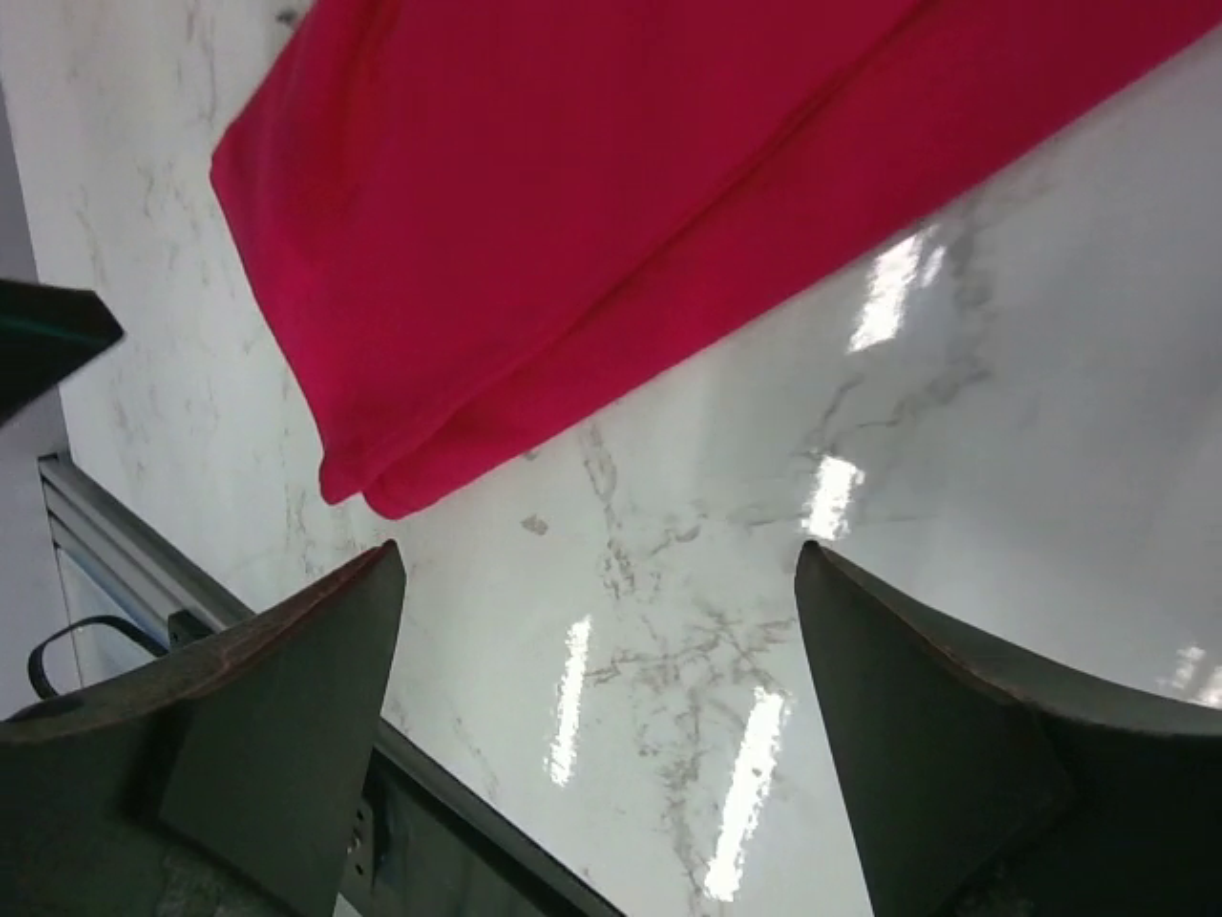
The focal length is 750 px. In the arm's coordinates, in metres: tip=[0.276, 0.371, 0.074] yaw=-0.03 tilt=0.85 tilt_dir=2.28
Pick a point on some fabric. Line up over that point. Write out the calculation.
Fabric: pixel (503, 209)
Going straight down, the gripper lands at: (741, 489)
Offset right in the picture ≈ -0.075 m
Offset up in the picture ≈ 0.072 m
Picture right, in the arm's axes = (cos(yaw), sin(yaw)) = (cos(-0.03), sin(-0.03)) = (1.000, -0.030)
Picture up, in the arm's axes = (-sin(yaw), cos(yaw)) = (0.030, 1.000)
Move = offset right × picture right + offset up × picture up = -0.075 × (1.000, -0.030) + 0.072 × (0.030, 1.000) = (-0.073, 0.074) m
Target = tip + move = (0.276, 0.371) + (-0.073, 0.074) = (0.203, 0.445) m
Length of the move = √((-0.073)² + 0.074²) = 0.104 m
Already lined up (within 0.02 m)? 0.104 ≥ 0.02, so no
